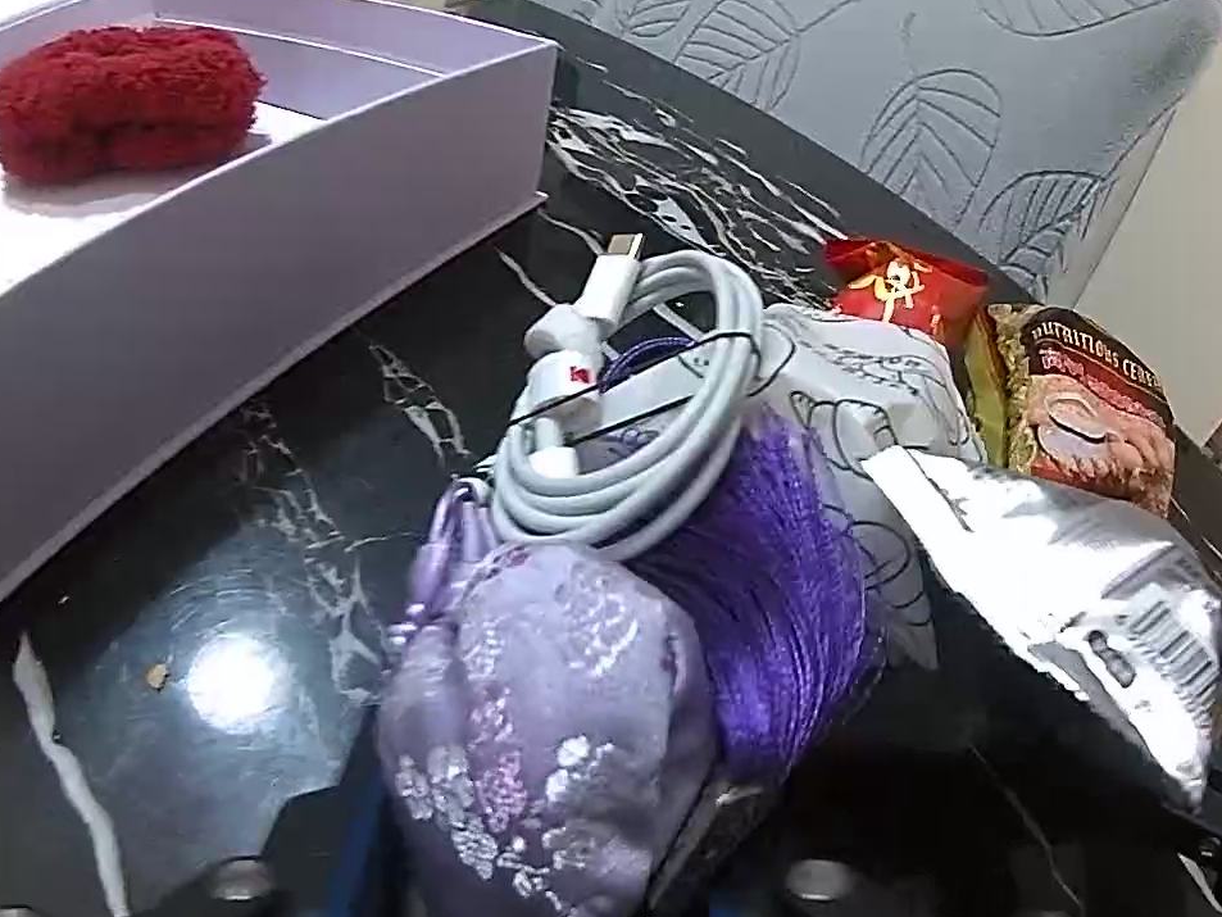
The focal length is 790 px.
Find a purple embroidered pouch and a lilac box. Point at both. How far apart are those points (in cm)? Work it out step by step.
Purple embroidered pouch: at (541, 725), depth ≈ 8.7 cm
Lilac box: at (136, 303), depth ≈ 13.4 cm
Difference in the image plane ≈ 10.0 cm
Depth difference = 13.4 − 8.7 = 4.7 cm
Distance = √(difference in the image plane² + depth difference²) = √(10.0² + 4.7²) = 11.0 cm
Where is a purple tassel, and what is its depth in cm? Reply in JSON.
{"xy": [770, 580], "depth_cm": 10.3}
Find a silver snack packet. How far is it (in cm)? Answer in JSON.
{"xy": [1084, 580], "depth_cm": 9.0}
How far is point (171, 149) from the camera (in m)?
0.228
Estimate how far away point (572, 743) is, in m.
0.085
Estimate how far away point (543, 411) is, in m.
0.125
